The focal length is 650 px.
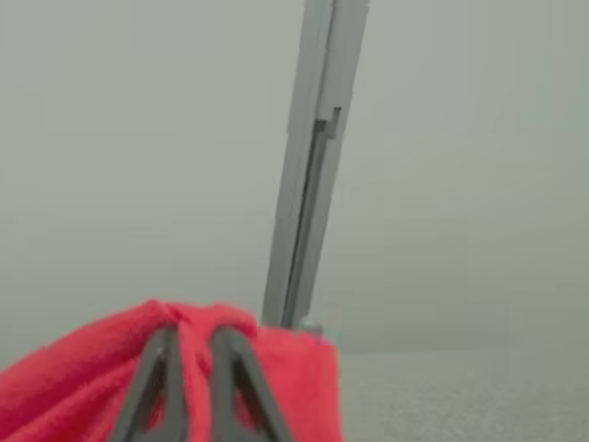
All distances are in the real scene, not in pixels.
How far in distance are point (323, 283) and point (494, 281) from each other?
24.2cm

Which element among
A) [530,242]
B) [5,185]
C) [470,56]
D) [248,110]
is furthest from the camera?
[530,242]

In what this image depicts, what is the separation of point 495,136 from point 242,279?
34.3cm

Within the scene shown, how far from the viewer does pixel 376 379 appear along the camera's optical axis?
0.473 m

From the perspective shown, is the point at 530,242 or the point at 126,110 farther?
the point at 530,242

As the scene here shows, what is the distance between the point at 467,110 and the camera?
2.583ft

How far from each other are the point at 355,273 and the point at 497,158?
216mm

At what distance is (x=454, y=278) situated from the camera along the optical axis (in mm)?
869

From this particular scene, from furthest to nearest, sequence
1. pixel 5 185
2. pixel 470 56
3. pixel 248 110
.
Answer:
pixel 470 56, pixel 248 110, pixel 5 185

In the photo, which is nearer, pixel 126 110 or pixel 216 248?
pixel 126 110

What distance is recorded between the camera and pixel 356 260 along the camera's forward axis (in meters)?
0.811

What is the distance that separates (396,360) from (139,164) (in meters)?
0.335

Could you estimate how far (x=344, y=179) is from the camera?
767 mm

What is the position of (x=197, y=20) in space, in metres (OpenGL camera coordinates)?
(-0.094, 0.192, -0.646)

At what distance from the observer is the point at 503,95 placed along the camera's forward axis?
79.7 cm

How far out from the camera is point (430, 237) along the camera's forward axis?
83.4 cm

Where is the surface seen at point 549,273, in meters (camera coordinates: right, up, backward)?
(0.343, -0.074, -0.917)

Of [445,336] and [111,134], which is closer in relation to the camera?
[111,134]

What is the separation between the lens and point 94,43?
61.7cm

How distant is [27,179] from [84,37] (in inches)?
5.85

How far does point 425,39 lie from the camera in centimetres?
74.1

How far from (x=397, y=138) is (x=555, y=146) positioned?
8.37 inches

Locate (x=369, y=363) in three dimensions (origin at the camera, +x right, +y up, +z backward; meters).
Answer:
(0.057, -0.109, -0.494)
